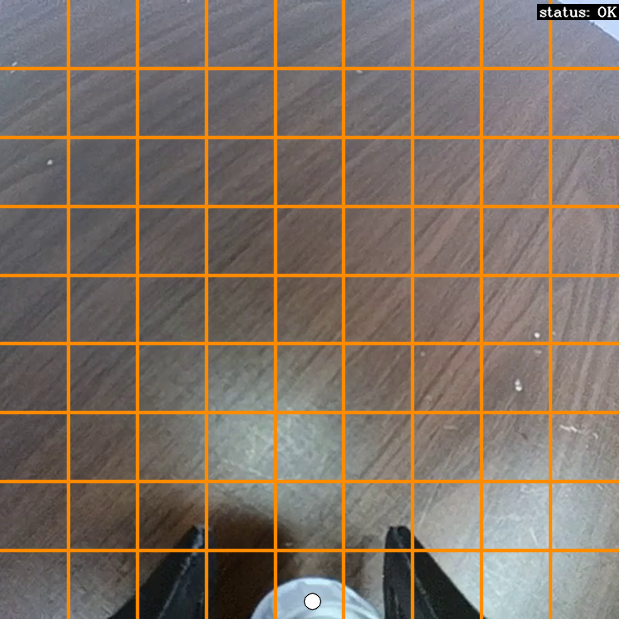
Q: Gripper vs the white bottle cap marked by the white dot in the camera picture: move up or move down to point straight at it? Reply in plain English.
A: Go down.
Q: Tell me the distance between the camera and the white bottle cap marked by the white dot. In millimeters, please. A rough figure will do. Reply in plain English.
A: It's roughly 93 millimetres from the lens.
